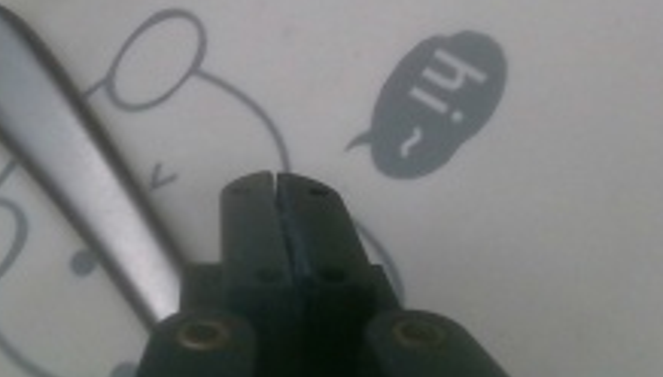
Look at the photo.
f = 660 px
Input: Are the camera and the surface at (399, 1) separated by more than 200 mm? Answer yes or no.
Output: No.
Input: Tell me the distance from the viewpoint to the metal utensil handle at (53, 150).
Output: 108 mm.
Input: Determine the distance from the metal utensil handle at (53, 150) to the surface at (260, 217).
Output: 45 mm.
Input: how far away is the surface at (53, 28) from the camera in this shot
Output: 116 mm.
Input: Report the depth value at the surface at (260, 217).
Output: 88 mm.
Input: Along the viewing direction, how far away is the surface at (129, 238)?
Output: 108 mm.
